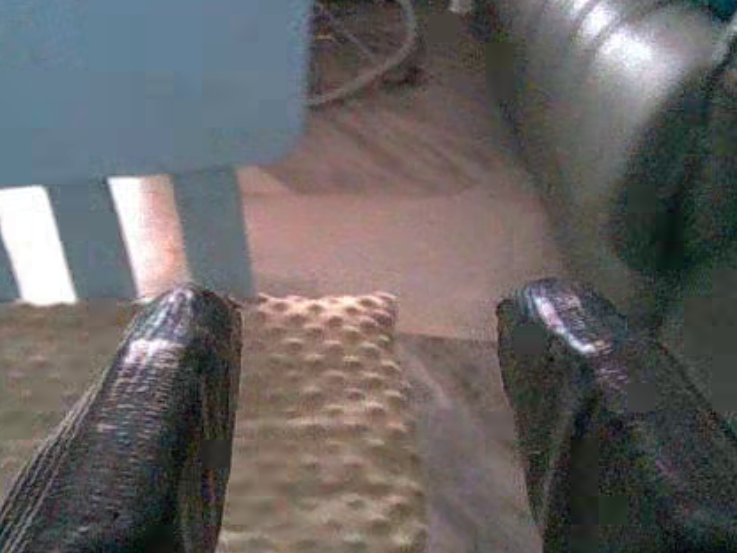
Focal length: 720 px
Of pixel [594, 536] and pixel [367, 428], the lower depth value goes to pixel [594, 536].
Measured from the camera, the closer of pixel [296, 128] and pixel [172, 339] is pixel [172, 339].
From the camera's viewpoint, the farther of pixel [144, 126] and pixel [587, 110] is pixel [587, 110].
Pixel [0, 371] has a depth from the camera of 49.1cm.
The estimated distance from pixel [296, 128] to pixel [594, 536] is 42.9cm.
